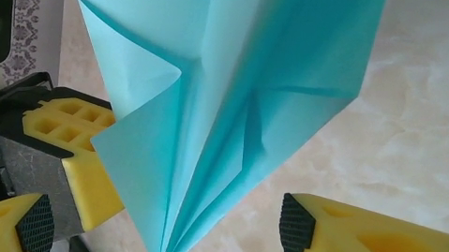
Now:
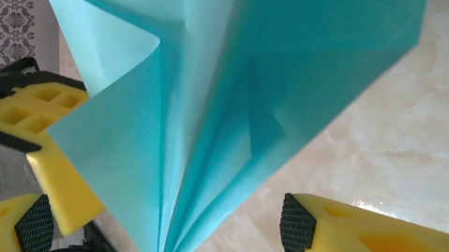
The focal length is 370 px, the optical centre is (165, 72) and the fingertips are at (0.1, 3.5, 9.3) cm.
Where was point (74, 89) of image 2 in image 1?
[93, 105]
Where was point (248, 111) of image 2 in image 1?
[244, 133]
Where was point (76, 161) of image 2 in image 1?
[108, 167]
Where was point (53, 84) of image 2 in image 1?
[74, 100]
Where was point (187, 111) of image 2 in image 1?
[197, 131]
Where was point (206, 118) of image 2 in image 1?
[212, 137]
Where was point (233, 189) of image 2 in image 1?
[227, 195]
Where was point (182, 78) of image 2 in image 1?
[196, 104]
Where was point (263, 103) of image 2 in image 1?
[256, 127]
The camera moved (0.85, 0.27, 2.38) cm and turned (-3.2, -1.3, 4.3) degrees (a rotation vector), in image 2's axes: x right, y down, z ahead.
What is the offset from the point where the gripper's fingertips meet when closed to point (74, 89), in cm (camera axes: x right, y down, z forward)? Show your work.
Match in image 1: (93, 105)
Lens distortion: small
Without the rotation = (93, 105) rotated by (3.2, 1.3, -4.3) degrees = (104, 89)
Disparity in x = 104 − 74 = 30 px
Pixels from centre = 104 − 165 = -61 px
Depth = (focal length × move right − pixels from centre × move ahead) / disparity = (370 × 0.85 − (-61) × 2.38) / 30 = (314.5 − (-145.18)) / 30 = 459.68 / 30 = 15.3 cm
Right of the camera = (x − centre x) × depth / focal length = (74 − 165) × 15.3 / 370 = -3.8 cm
Down from the camera = (y − centre y) × depth / focal length = (89 − 72) × 15.3 / 370 = 0.7 cm
Offset = (right, down, depth) − fingertips = (-3.8, 0.7, 15.3) − (0.1, 3.5, 9.3) = (-3.9, -2.8, 6.0) cm
Would the fingertips close on that exact spot? no
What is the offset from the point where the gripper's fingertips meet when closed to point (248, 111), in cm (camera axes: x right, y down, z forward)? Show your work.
Match in image 1: (244, 133)
Lens distortion: small
Without the rotation = (244, 133) rotated by (3.2, 1.3, -4.3) degrees = (256, 106)
Disparity in x = 256 − 248 = 8 px, too small to triangulate
Estimated depth ≈ 10.1 cm
Right of the camera = (x − centre x) × depth / focal length = (248 − 165) × 10.1 / 370 = 2.3 cm
Down from the camera = (y − centre y) × depth / focal length = (111 − 72) × 10.1 / 370 = 1.1 cm
Offset = (right, down, depth) − fingertips = (2.3, 1.1, 10.1) − (0.1, 3.5, 9.3) = (2.2, -2.4, 0.8) cm
Would the fingertips close on that exact spot? no
